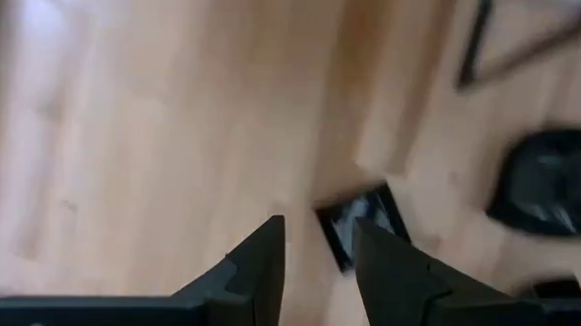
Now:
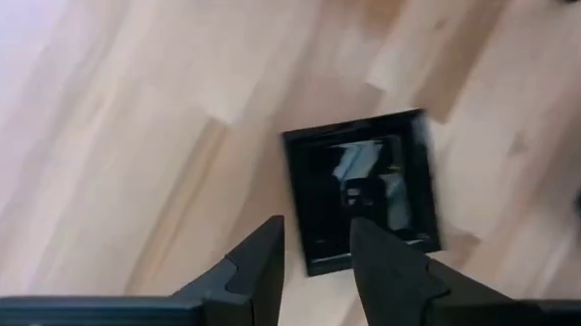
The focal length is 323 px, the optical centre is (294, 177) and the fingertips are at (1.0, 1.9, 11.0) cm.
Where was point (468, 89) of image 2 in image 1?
[414, 157]
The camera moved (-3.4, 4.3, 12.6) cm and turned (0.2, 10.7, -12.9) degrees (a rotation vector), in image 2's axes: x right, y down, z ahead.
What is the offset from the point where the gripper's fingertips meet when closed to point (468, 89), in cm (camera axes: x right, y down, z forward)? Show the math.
Match in image 1: (414, 157)
Lens distortion: small
Corrected for the turn = (414, 157) rotated by (-0.2, -10.7, 12.9) degrees = (351, 178)
Shift in x = 351 - 468 = -117 px
Pixels from centre = 351 - 294 = 57 px
Depth = (focal length * move right - pixels from centre * move ahead) / shift = (323 * (-3.4) - 57 * 12.6) / (-117) = (-1098.2 - 718.2) / (-117) = -1816.4 / (-117) = 15.5 cm
Right of the camera = (x - centre x) * depth / focal length = (468 - 294) * 15.5 / 323 = 8.3 cm
Down from the camera = (y - centre y) * depth / focal length = (89 - 177) * 15.5 / 323 = -4.2 cm
From the fingertips = (right, down, depth) - fingertips = (8.3, -4.2, 15.5) - (1.0, 1.9, 11.0) = (7.3, -6.1, 4.5) cm
Is that point where the fingertips would close? no
